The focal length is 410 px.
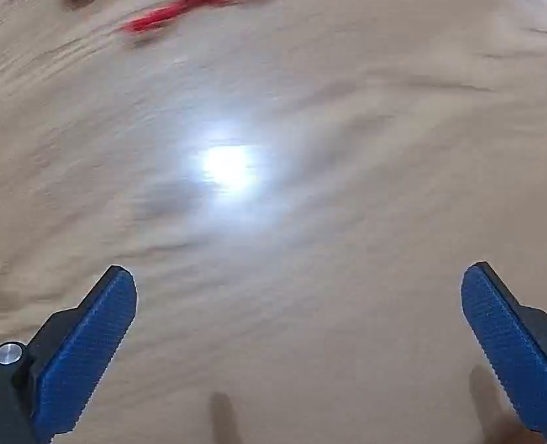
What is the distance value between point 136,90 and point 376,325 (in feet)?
0.59

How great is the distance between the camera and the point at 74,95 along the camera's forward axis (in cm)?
22.5

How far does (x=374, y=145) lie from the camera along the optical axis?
7.21 inches

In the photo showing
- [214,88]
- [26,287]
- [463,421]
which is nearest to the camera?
[463,421]

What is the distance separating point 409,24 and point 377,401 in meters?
0.20

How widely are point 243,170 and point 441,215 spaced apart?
9.2 centimetres

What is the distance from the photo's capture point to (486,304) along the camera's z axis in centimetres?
9.6

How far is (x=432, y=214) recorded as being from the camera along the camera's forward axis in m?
0.17

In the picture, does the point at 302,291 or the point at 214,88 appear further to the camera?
the point at 214,88

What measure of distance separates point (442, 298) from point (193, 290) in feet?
0.34

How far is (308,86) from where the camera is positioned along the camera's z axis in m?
0.20

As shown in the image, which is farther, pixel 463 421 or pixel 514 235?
pixel 514 235

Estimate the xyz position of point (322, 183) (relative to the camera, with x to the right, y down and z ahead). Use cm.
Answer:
(2.2, -1.7, 17.9)

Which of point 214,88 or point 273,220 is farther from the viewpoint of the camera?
point 214,88

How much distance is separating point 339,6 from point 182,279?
186 mm

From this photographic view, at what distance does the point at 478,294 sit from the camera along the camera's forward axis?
10.1 centimetres

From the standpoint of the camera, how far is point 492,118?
0.589 ft

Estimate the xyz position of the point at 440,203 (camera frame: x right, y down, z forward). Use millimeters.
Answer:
(73, -6, 168)

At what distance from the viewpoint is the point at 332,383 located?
14.6 cm

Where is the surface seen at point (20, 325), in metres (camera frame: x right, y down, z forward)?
(-0.126, 0.057, 0.170)

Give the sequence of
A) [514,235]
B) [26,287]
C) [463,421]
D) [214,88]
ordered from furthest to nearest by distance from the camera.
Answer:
[214,88] > [26,287] > [514,235] > [463,421]

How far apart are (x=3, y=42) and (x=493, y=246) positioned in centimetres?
38.7

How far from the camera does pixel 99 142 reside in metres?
0.21
